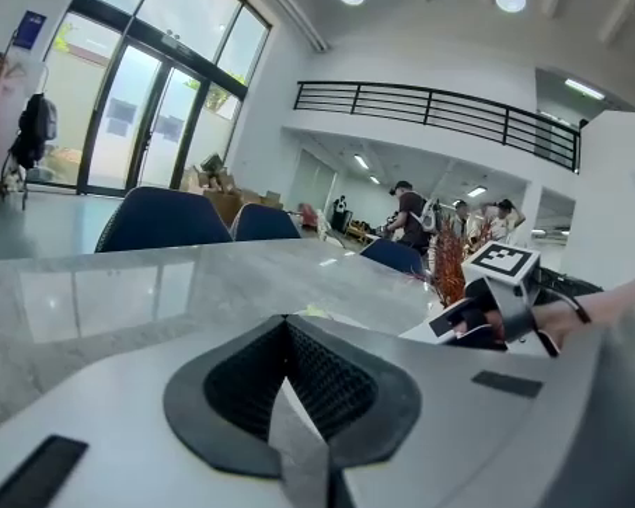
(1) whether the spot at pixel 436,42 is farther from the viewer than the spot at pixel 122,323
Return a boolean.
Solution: true
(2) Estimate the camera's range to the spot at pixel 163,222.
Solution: 0.47 m
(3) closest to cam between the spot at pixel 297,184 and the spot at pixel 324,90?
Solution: the spot at pixel 324,90
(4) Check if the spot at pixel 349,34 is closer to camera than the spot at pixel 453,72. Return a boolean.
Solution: false
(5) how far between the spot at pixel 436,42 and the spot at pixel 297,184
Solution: 4.87 m
